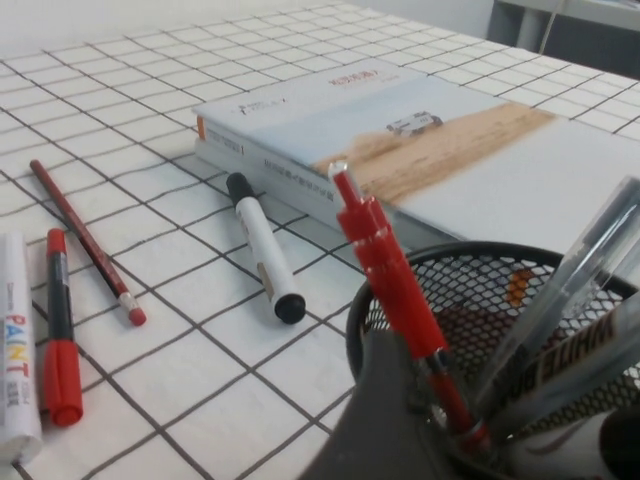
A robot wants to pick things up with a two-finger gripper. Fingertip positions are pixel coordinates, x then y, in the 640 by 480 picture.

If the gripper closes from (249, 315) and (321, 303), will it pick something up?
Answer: No

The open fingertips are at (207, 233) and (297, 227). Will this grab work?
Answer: Yes

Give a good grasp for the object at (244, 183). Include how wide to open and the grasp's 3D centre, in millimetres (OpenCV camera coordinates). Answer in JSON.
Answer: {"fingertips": [[226, 247], [289, 240]], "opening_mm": 37, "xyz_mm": [-32, -3, 351]}

